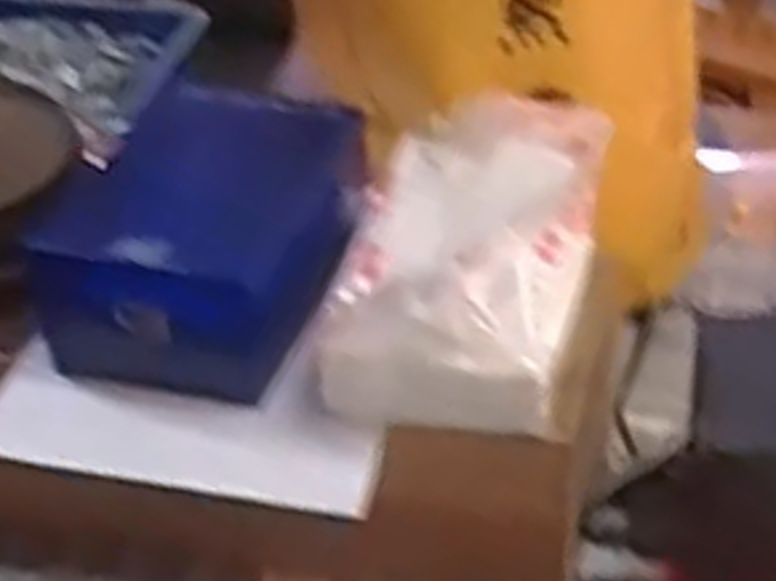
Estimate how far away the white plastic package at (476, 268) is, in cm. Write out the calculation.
Opposite edges: (476, 102), (476, 434)
Real size ~ 13.1 cm
Apparent size = 434 - 102 = 332 px
Focal length ~ 1560 px
Depth = focal length * real size / apparent size = 1560 * 13.1 / 332 = 61.6 cm
